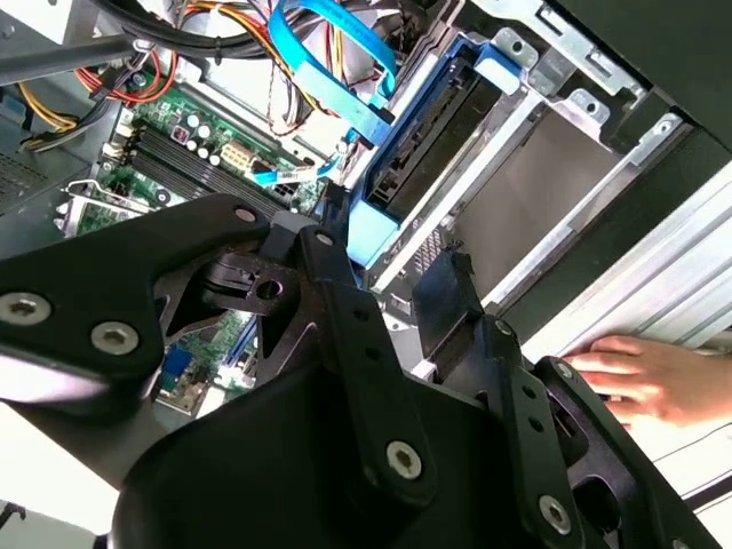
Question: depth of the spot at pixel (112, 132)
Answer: About 31.8 cm.

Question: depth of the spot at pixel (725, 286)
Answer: About 38.0 cm.

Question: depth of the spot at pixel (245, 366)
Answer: About 43.3 cm.

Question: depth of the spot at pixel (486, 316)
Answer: About 12.5 cm.

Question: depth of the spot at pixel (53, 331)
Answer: About 6.0 cm.

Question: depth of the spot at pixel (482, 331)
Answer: About 11.8 cm.

